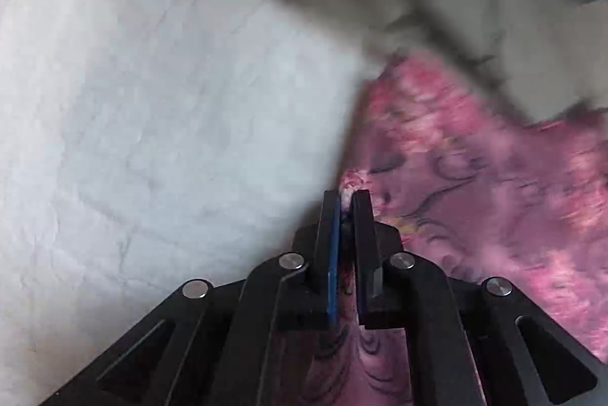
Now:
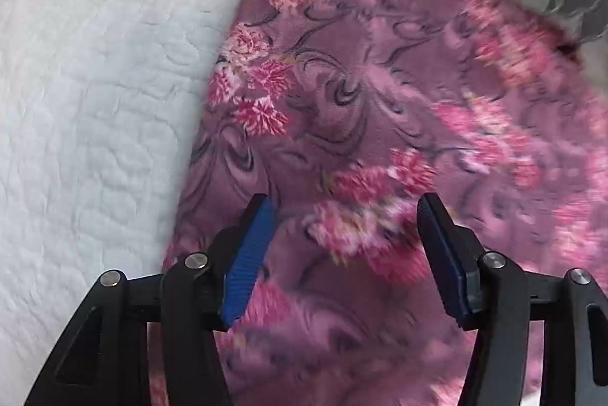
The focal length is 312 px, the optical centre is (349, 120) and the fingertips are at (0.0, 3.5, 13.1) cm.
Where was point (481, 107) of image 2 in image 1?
[558, 261]
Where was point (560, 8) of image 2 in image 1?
out of view
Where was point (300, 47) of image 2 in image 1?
[423, 215]
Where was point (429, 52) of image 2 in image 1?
[538, 216]
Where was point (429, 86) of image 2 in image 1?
[530, 254]
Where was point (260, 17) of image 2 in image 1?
[381, 162]
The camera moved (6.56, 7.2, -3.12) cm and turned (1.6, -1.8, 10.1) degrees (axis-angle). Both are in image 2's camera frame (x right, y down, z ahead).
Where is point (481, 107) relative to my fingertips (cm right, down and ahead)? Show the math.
Same point in image 1: (558, 261)
Lens distortion: too large to triangulate
Estimated depth ~ 17.2 cm
Right of the camera ~ 7.8 cm
Down from the camera ~ -0.8 cm
Offset = (right, down, depth) - fingertips = (7.8, -0.8, 17.2) - (0.0, 3.5, 13.1) = (7.8, -4.3, 4.1) cm
Would the fingertips close on that exact spot? no
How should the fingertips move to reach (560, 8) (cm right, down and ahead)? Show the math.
Same point in image 1: out of view, so can't triangulate
Estimated depth ~ 21.2 cm
Right of the camera ~ 18.3 cm
Down from the camera ~ -9.7 cm
Offset = (right, down, depth) - fingertips = (18.3, -9.7, 21.2) - (0.0, 3.5, 13.1) = (18.3, -13.2, 8.1) cm
Would the fingertips close on that exact spot? no
